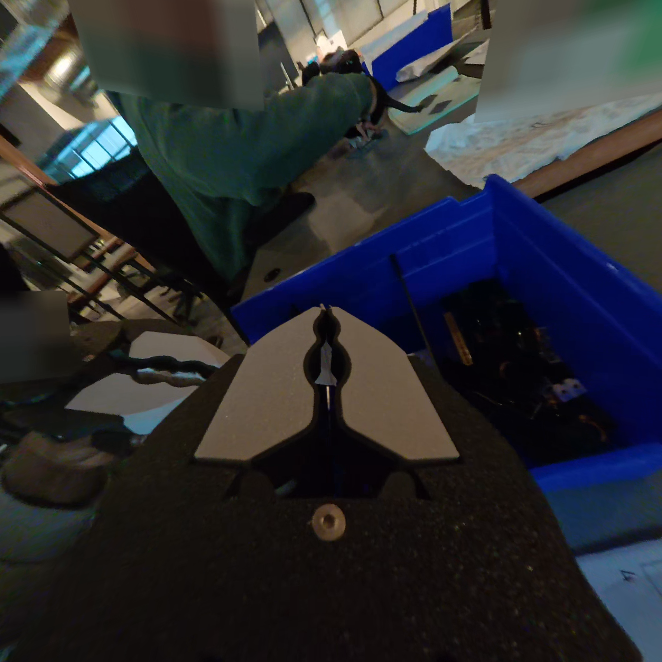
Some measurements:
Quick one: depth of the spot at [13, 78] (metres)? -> 3.366 metres
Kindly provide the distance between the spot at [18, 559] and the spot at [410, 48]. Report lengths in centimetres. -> 143.8 centimetres
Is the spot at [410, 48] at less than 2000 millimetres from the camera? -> yep
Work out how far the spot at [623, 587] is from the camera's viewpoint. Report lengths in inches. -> 5.5 inches
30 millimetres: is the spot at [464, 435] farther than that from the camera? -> yep
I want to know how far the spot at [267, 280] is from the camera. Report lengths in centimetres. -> 48.2 centimetres
